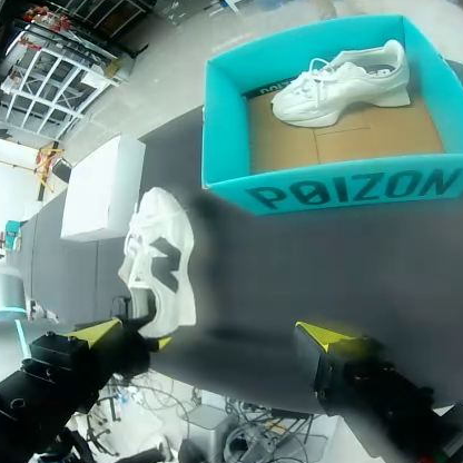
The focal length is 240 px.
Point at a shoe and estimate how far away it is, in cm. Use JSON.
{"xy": [160, 237], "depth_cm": 40.4}
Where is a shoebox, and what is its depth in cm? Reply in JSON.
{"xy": [249, 151], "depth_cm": 45.1}
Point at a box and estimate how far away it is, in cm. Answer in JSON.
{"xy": [104, 185], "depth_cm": 60.4}
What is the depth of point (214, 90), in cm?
36.4
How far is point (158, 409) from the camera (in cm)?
151.5
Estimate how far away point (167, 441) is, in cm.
141.9
